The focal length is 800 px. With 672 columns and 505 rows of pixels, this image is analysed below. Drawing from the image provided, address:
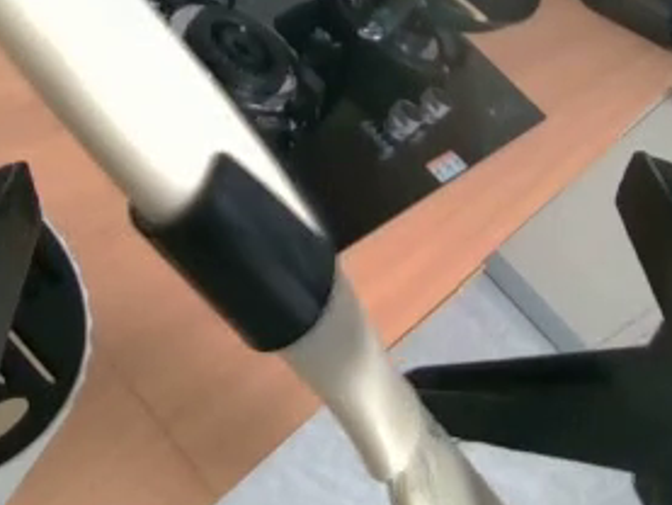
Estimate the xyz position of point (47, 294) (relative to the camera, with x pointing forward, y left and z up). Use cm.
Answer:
(27.7, 10.5, -1.5)

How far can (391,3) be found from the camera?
791 mm

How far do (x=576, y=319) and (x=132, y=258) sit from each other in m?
1.587

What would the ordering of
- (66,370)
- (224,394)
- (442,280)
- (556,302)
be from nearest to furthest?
(66,370) < (224,394) < (442,280) < (556,302)

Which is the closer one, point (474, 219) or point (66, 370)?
point (66, 370)

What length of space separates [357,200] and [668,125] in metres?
0.923

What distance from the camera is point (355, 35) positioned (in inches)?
32.02

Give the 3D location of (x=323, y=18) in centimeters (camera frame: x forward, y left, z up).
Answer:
(86.0, 1.5, 25.9)

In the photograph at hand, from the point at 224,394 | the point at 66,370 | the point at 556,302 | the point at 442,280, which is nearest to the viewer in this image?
the point at 66,370

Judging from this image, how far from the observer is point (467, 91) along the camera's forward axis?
952 mm

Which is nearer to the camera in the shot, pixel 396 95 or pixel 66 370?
pixel 66 370

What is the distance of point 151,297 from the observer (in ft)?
1.918

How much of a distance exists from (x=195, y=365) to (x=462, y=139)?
1.445ft

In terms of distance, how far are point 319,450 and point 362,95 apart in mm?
1085

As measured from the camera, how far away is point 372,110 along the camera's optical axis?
80.8cm

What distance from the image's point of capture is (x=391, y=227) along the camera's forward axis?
27.80 inches

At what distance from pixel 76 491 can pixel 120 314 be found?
139mm

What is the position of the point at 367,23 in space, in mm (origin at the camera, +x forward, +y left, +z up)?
(800, -31, 235)

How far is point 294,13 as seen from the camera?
0.841 meters

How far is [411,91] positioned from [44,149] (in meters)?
0.405

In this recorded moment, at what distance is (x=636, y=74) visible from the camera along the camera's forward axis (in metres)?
1.389

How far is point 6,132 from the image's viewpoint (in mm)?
591

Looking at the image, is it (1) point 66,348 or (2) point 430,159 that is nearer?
(1) point 66,348
